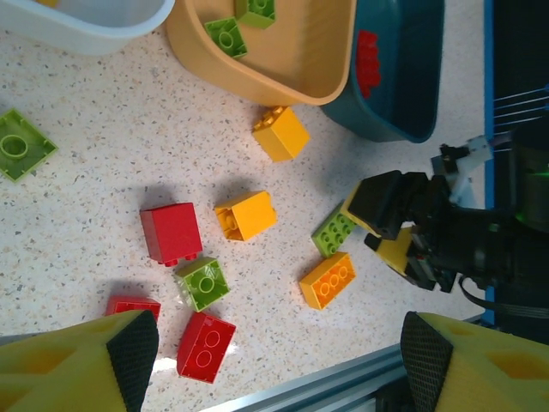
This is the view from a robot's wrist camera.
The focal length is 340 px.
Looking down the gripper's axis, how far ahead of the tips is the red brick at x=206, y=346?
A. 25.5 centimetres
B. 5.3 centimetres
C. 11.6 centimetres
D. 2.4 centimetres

C. 11.6 centimetres

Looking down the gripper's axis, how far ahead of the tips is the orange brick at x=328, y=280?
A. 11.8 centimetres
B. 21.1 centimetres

B. 21.1 centimetres

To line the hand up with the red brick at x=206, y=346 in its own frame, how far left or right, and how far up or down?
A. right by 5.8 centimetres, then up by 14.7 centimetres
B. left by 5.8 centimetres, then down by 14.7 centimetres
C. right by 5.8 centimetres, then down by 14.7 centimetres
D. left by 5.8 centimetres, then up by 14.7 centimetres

B. left by 5.8 centimetres, then down by 14.7 centimetres

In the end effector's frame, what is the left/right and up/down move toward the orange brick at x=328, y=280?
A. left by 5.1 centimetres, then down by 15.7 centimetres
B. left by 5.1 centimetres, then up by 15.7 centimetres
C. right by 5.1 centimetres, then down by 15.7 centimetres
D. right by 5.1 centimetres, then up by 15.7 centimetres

C. right by 5.1 centimetres, then down by 15.7 centimetres

